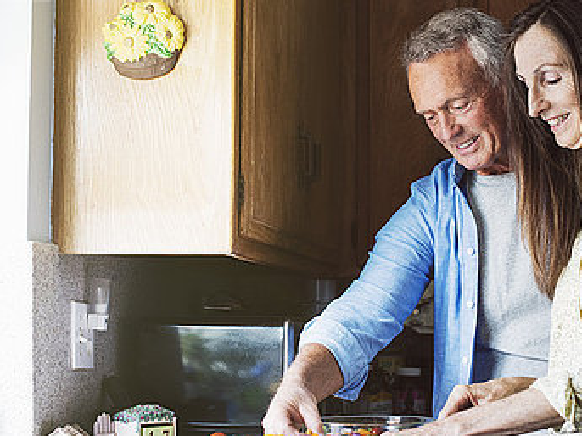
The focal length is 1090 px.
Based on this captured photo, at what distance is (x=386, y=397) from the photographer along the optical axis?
2805mm

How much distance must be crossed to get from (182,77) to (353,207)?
113cm

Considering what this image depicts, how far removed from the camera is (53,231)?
6.06 feet

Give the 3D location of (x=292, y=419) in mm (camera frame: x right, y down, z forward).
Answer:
(3, 324, 1751)

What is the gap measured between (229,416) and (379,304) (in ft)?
1.16

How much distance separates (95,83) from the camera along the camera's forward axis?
184cm

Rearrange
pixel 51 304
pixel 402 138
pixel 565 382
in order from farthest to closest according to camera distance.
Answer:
pixel 402 138, pixel 51 304, pixel 565 382

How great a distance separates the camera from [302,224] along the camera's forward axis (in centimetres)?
237

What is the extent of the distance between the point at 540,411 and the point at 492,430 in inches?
2.9

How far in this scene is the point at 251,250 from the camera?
194 centimetres

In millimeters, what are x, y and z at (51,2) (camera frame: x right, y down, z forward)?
(-406, -366, 1858)

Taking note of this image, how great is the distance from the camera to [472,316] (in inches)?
77.9

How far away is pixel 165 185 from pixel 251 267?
33.7 inches

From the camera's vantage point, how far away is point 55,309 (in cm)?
183

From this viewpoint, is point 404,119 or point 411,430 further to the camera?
point 404,119

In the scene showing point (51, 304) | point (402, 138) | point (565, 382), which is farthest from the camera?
point (402, 138)

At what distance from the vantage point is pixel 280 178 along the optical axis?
2.14 m

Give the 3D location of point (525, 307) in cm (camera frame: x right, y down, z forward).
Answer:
(42, 16, 198)

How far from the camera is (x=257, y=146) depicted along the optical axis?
76.3 inches

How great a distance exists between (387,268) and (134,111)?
0.59 meters

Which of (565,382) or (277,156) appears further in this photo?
(277,156)

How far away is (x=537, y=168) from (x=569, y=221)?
0.38 ft

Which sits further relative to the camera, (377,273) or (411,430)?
(377,273)
